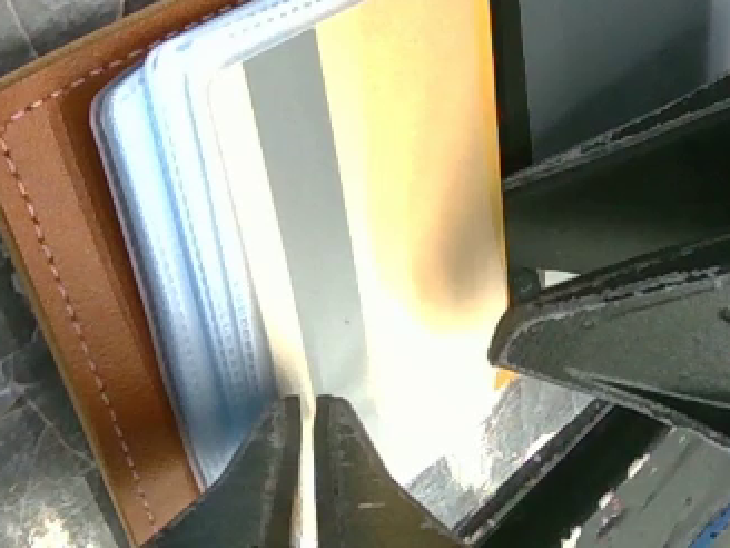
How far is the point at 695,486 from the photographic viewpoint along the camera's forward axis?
308 millimetres

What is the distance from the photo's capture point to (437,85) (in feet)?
0.497

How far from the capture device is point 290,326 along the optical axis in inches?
5.66

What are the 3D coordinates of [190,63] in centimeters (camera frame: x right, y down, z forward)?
(-2.1, -2.6, 11.8)

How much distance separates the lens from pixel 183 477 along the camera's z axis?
143 millimetres

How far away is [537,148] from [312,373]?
0.200 ft

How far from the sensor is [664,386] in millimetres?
165

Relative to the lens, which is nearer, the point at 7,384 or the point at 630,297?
the point at 7,384

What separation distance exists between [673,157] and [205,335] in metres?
0.087

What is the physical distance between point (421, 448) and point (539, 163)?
0.184 ft

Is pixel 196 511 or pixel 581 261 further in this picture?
pixel 581 261

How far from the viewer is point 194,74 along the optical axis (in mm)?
118

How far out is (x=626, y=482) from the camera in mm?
270

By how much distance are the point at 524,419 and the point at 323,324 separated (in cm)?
8.9

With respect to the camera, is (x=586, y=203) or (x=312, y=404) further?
(x=586, y=203)

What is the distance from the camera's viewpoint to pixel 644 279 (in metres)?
0.149

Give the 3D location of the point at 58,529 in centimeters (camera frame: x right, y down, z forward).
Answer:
(-4.4, 3.7, 13.5)

